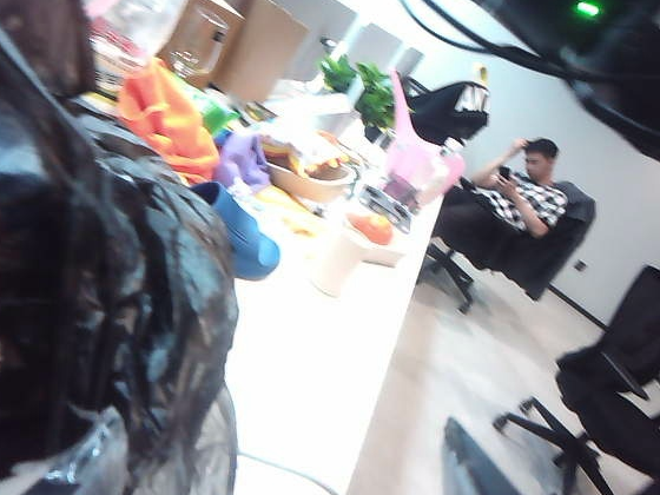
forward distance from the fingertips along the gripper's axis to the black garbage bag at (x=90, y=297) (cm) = 3.7
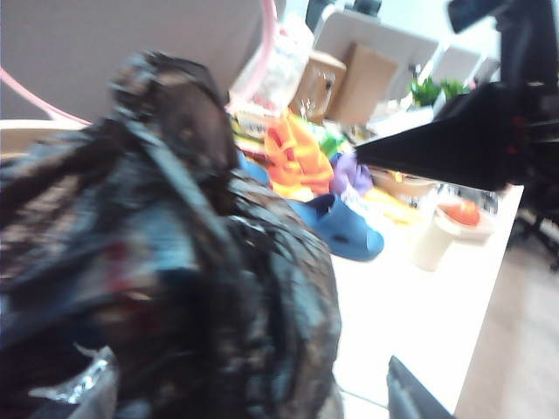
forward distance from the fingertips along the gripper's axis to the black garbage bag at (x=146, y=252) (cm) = 4.6
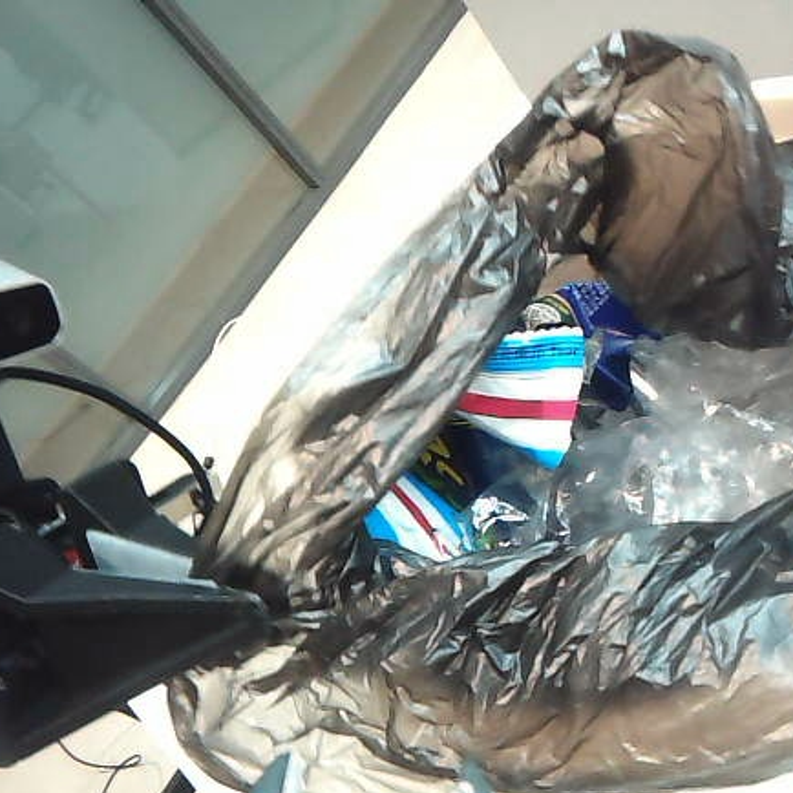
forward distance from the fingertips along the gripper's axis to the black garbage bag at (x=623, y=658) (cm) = 6.0
